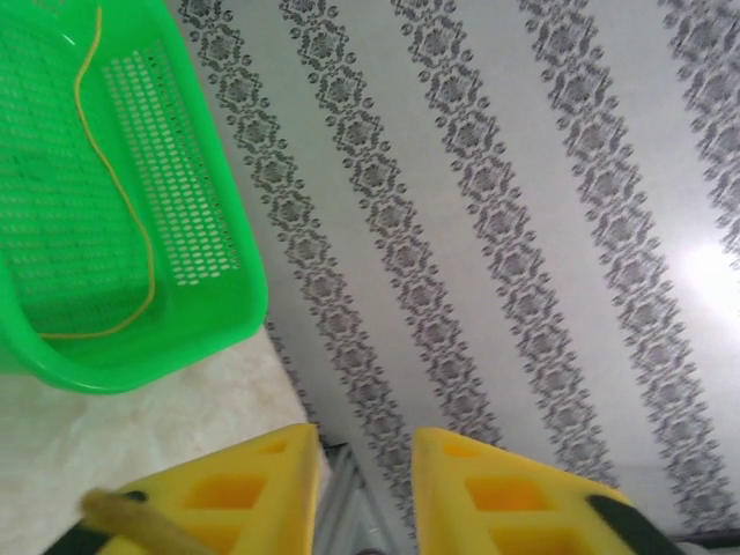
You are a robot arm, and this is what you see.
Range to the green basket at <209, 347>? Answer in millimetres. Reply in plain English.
Seen from the camera, the green basket at <209, 347> lies at a depth of 351 millimetres.
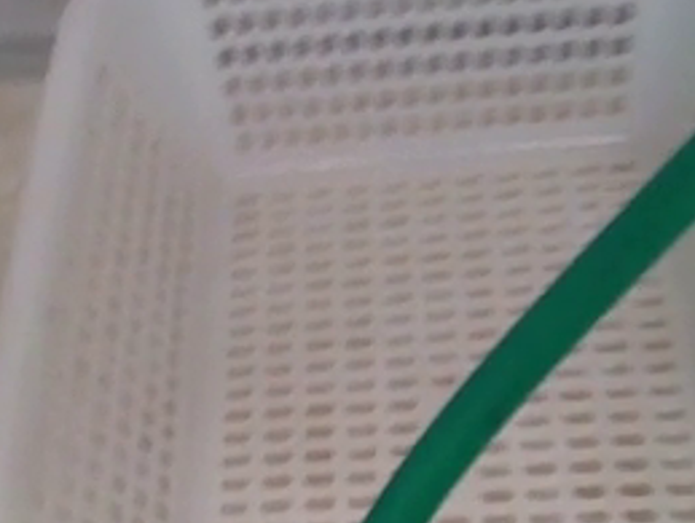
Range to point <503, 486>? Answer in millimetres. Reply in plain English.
Seen from the camera, point <503, 486> lies at a depth of 374 millimetres.
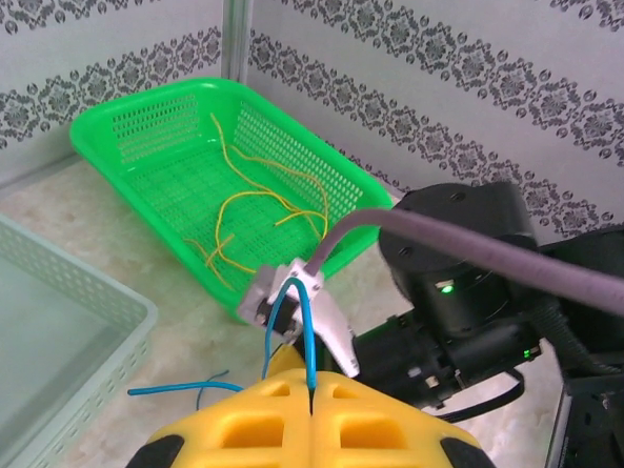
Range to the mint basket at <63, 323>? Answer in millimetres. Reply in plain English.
Seen from the camera, the mint basket at <63, 323> lies at a depth of 427 millimetres.
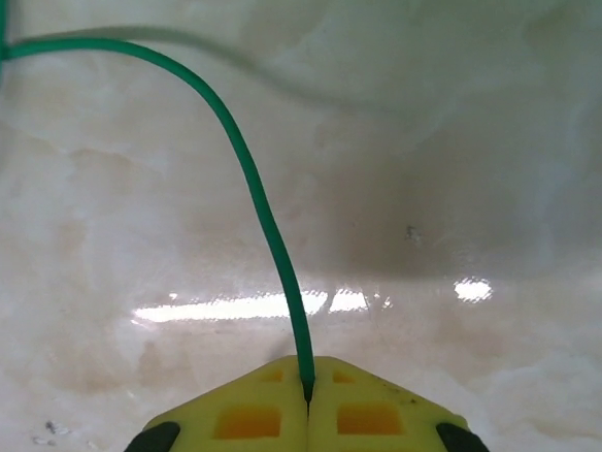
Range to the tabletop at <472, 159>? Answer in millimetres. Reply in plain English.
Seen from the camera, the tabletop at <472, 159> lies at a depth of 102 millimetres.
